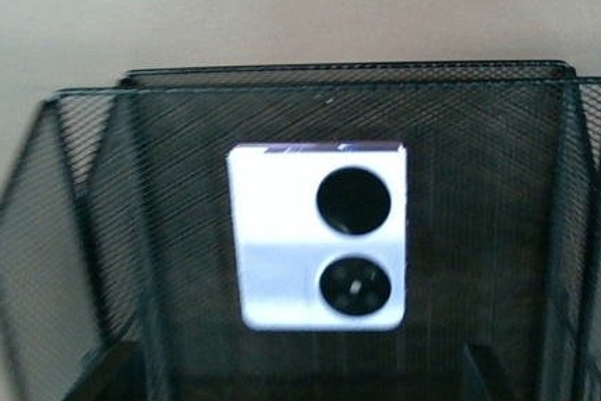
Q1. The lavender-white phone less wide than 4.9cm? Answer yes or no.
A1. No

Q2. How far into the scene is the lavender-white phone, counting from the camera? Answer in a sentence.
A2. The estimated depth of the lavender-white phone from the camera is 23.1cm.

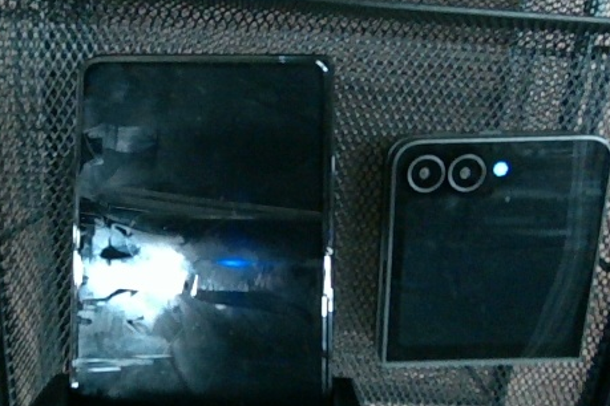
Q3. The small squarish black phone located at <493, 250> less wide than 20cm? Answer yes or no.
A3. Yes

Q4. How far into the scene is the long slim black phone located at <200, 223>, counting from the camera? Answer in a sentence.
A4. The estimated depth of the long slim black phone located at <200, 223> from the camera is 14.7cm.

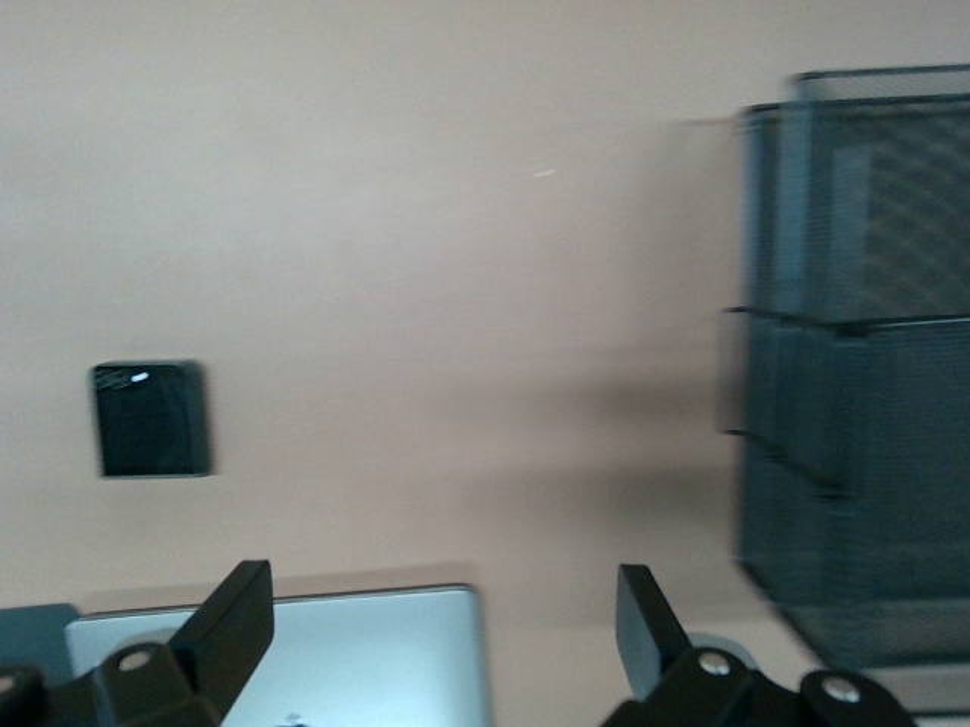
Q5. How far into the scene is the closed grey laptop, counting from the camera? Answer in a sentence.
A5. The estimated depth of the closed grey laptop from the camera is 44.0cm.

